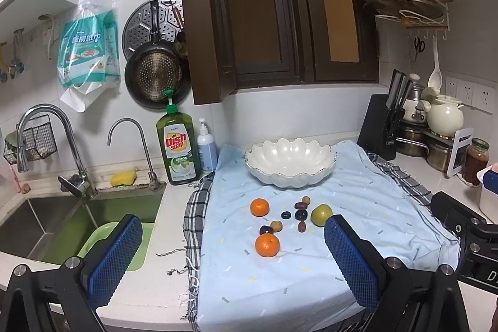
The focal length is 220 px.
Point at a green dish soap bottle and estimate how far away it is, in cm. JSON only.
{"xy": [174, 127], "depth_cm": 62.5}
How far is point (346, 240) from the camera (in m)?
0.087
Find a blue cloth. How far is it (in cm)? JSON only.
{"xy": [254, 301], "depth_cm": 29.1}
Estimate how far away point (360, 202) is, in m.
0.484
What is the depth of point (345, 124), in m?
0.815
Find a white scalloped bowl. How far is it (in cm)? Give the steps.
Position in the image: (284, 164)
Opposite edges: (246, 163), (334, 163)
Apparent size = 334 - 246 = 88 px
Actual size ≈ 27.3 cm
Distance from the camera = focal length * actual size / apparent size = 220 * 27.3 / 88 = 68.2 cm
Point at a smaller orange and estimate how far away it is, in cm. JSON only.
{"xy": [266, 243], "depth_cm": 37.8}
